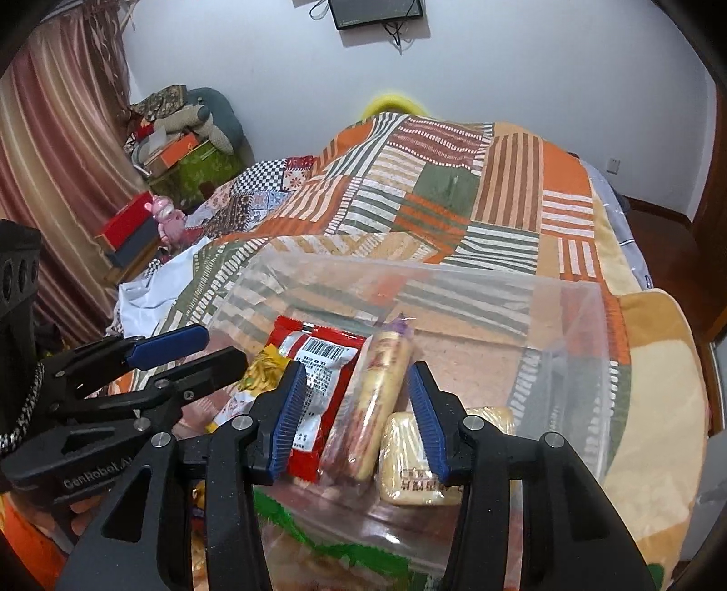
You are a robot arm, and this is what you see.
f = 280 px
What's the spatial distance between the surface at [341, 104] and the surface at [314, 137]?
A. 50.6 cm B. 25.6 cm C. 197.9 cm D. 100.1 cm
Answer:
B
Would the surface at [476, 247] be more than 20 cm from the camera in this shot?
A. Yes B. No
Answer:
A
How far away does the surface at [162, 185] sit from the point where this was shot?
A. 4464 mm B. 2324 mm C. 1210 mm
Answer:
C
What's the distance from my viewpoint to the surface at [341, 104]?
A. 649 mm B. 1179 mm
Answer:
B
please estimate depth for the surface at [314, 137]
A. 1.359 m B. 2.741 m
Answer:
A
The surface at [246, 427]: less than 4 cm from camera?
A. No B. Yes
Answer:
A
